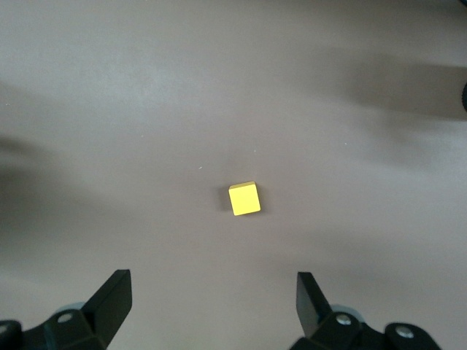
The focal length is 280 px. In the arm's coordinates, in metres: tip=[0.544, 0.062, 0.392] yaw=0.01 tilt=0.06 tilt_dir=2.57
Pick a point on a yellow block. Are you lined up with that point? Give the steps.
Yellow block: pixel (244, 193)
Spot straight below the gripper: (237, 193)
Error right in the picture: about 0.011 m
Error up in the picture: about -0.001 m
Picture right, in the arm's axes = (cos(yaw), sin(yaw)) = (cos(0.01), sin(0.01)) = (1.000, 0.010)
Picture up, in the arm's axes = (-sin(yaw), cos(yaw)) = (-0.010, 1.000)
Move = error right * picture right + error up * picture up = 0.011 * (1.000, 0.010) + (-0.001) * (-0.010, 1.000) = (0.011, -0.001) m
Goal = tip + move = (0.544, 0.062) + (0.011, -0.001) = (0.555, 0.061) m
Length of the move = sqrt(0.011^2 + (-0.001)^2) = 0.011 m
Lined up (within 0.02 m)? 0.011 < 0.02, so yes
